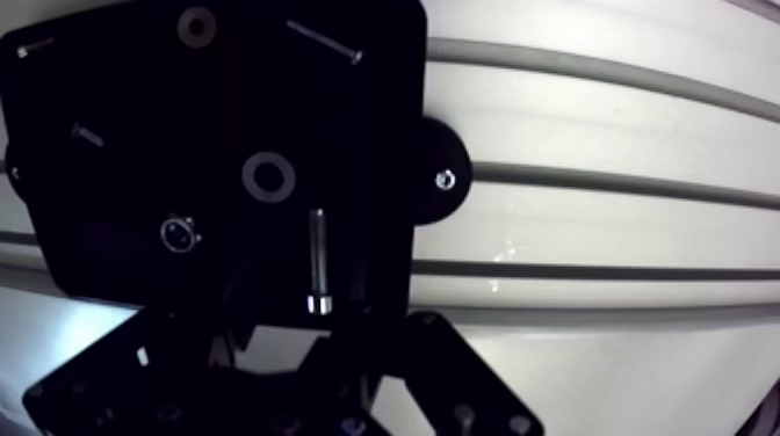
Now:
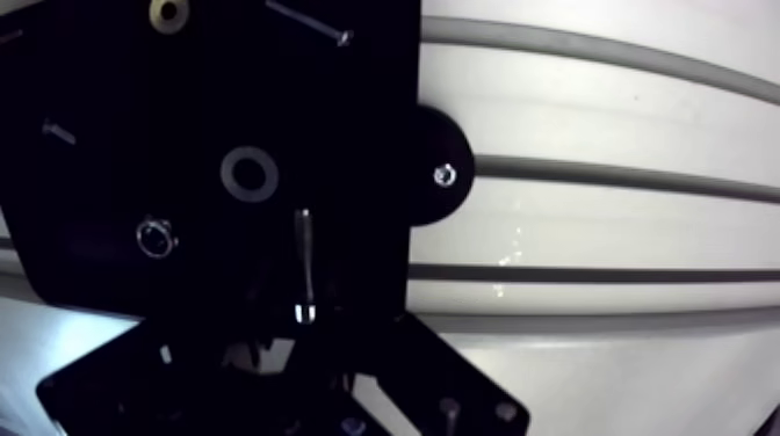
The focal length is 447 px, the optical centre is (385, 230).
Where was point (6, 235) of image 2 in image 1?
[30, 231]
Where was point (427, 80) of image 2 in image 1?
[431, 94]
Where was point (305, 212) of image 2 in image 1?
[319, 212]
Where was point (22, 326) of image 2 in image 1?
[35, 317]
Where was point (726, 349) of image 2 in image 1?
[709, 344]
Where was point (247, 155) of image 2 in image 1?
[268, 160]
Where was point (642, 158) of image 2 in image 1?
[626, 165]
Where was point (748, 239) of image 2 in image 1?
[728, 240]
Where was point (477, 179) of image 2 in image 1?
[474, 183]
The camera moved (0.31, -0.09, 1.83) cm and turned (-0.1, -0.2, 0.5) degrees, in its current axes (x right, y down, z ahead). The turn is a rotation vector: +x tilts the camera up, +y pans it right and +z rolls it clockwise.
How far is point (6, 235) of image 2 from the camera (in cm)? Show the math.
Match in image 1: (30, 231)
Lens distortion: too large to triangulate
Depth ≈ 19.3 cm
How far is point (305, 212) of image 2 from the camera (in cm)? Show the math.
Match in image 1: (319, 212)
Lens distortion: small
Corrected for the turn = (319, 212) rotated by (0.1, 0.2, -0.5) degrees = (320, 212)
Disparity in x = 320 − 305 = 15 px
Pixels from centre = 320 − 385 = -65 px
Depth = (focal length × move right − pixels from centre × move ahead) / disparity = (447 × 0.31 − (-65) × 1.83) / 15 = (138.57 − (-118.95)) / 15 = 257.52 / 15 = 17.2 cm
